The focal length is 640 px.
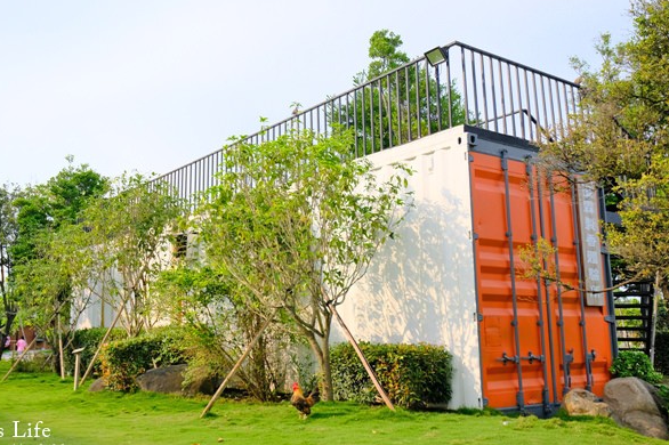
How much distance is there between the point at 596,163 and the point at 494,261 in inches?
70.2

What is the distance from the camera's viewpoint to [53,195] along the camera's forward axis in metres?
24.1

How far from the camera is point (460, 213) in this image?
327 inches

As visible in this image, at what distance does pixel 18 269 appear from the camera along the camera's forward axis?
1580 centimetres

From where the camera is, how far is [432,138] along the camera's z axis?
876 centimetres

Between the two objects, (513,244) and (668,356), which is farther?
(668,356)

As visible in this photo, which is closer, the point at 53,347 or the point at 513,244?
the point at 513,244

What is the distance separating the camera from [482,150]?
27.8 ft

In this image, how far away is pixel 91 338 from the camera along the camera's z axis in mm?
15292

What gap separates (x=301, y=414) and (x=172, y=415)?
6.69 feet

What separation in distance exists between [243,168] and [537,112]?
14.6ft

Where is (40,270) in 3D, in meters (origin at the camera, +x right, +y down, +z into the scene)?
(-6.71, 1.11, 14.58)

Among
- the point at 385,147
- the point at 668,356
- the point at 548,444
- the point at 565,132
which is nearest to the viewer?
the point at 548,444

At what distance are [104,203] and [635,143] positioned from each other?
1033cm

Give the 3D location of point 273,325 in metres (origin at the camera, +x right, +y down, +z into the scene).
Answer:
(-0.94, 1.58, 9.85)

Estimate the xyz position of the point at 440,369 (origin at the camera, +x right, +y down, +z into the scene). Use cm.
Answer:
(130, 181, 800)

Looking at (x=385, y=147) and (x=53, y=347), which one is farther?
(x=53, y=347)

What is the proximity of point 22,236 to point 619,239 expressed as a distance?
21.3 meters

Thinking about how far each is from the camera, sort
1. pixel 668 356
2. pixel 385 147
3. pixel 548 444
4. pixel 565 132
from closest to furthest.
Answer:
pixel 548 444 < pixel 565 132 < pixel 385 147 < pixel 668 356

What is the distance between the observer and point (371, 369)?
8309 mm

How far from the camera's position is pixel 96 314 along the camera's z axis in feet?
58.2

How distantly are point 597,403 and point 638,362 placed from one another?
1890 millimetres

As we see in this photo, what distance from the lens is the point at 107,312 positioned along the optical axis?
1708 cm
